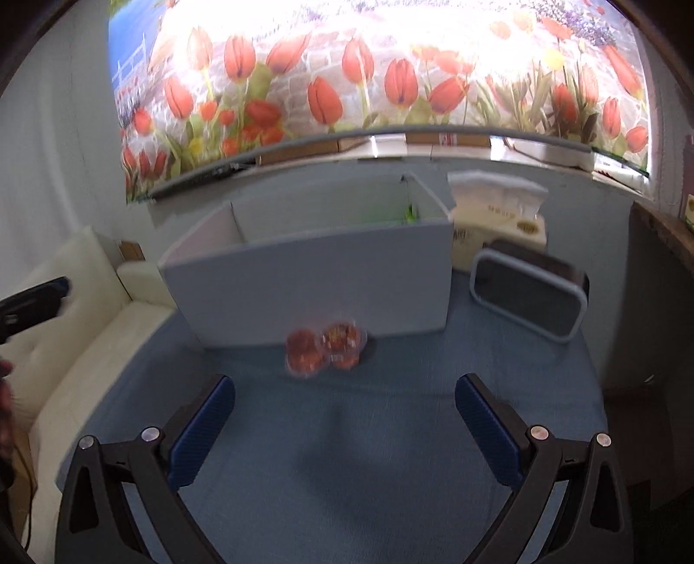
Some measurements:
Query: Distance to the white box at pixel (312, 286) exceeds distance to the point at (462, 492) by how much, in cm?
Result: 9.8
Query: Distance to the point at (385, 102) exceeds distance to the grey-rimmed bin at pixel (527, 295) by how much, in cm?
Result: 14.9
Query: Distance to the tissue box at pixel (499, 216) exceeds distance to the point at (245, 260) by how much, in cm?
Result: 6.0
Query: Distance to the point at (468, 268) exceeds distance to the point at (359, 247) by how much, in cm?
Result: 11.2
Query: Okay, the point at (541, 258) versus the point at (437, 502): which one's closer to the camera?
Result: point at (437, 502)
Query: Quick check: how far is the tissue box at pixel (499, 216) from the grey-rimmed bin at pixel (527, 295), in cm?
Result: 11.4
